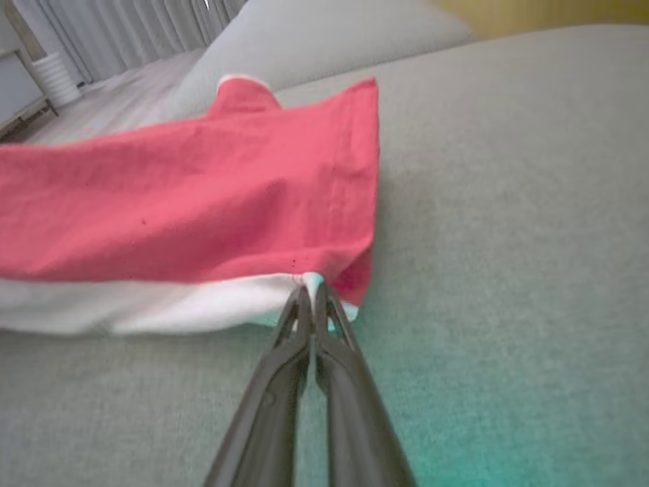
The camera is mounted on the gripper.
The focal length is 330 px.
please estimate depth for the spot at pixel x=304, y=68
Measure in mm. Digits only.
540

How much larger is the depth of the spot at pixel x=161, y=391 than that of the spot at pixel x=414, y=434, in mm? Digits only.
24

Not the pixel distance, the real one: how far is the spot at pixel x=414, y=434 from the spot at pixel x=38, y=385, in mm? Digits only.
161

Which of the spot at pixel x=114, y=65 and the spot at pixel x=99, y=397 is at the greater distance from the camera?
spot at pixel x=114, y=65

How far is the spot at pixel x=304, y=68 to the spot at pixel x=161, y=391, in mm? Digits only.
533

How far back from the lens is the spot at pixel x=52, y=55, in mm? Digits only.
2584

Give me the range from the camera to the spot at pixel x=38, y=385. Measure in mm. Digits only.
136

